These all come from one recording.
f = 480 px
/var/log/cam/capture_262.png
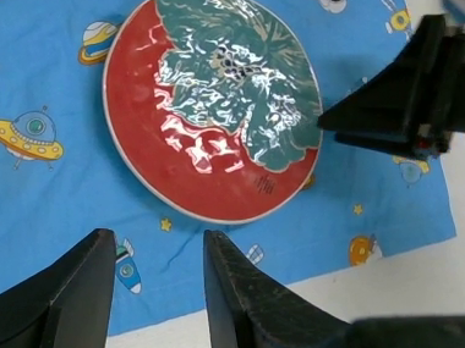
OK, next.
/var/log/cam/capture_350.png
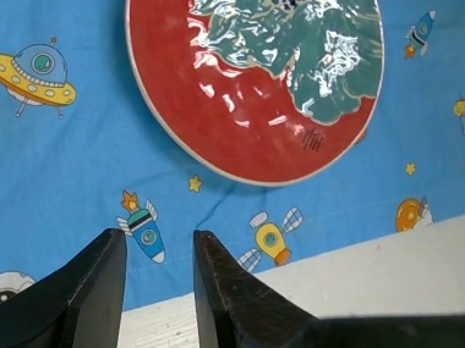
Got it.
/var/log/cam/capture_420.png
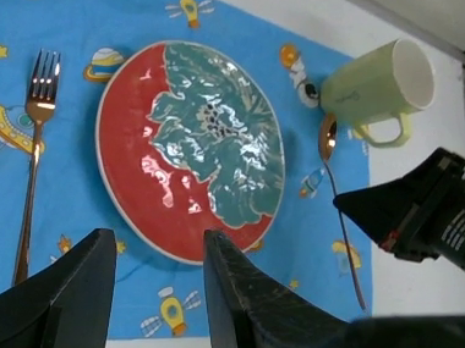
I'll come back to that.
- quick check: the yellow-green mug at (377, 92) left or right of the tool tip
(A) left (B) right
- (B) right
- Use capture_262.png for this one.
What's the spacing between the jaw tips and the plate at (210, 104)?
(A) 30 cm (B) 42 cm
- (A) 30 cm
